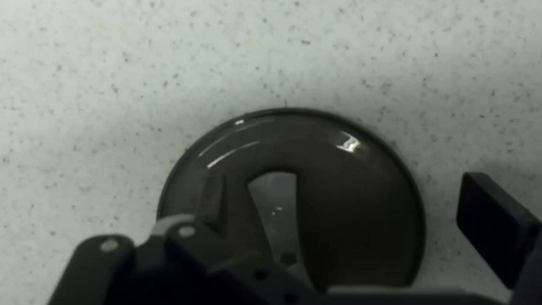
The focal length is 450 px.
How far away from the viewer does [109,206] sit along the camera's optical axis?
0.636ft

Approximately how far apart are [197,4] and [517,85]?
0.12 meters

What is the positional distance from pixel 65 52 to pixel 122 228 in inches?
3.09

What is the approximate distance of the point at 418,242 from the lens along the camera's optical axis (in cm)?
18.9

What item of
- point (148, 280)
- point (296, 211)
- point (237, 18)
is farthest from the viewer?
point (296, 211)

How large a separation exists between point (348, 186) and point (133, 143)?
0.295 feet

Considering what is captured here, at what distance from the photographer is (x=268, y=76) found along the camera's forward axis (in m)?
0.17

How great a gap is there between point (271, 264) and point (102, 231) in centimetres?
12.6

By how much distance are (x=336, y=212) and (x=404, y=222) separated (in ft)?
0.09

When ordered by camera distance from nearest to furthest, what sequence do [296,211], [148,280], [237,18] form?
[148,280]
[237,18]
[296,211]

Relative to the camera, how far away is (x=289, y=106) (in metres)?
0.18

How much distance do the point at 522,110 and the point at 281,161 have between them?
0.09 m

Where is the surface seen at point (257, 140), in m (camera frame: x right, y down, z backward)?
(-0.005, -0.005, -0.180)

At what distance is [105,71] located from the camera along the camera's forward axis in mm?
174

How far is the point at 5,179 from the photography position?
0.19 m

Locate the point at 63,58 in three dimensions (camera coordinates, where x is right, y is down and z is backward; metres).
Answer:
(-0.082, -0.037, -0.173)

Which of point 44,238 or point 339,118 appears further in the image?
point 44,238

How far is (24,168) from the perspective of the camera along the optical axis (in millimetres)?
189

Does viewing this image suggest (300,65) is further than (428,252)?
No

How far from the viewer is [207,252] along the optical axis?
0.11m

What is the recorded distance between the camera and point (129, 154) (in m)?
0.19

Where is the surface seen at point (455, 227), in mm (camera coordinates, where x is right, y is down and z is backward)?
(77, 31, -192)

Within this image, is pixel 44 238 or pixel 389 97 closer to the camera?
pixel 389 97
